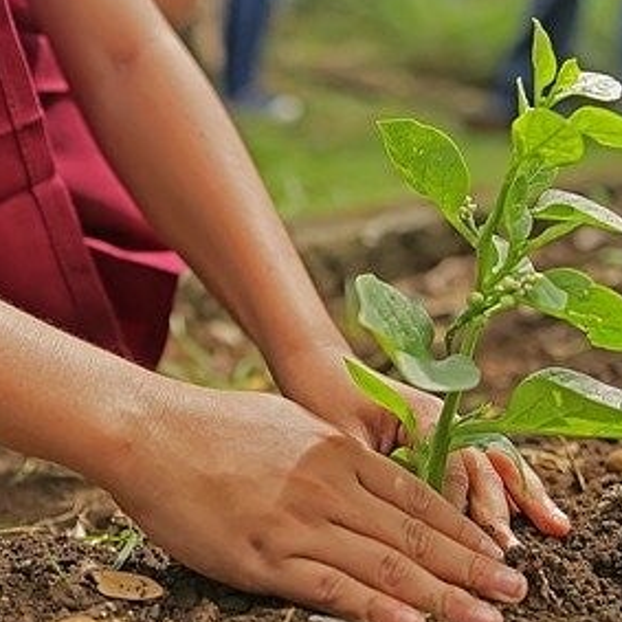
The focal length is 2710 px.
What's the camera depth reading for the sapling stem at x=519, y=284? 113.0 cm
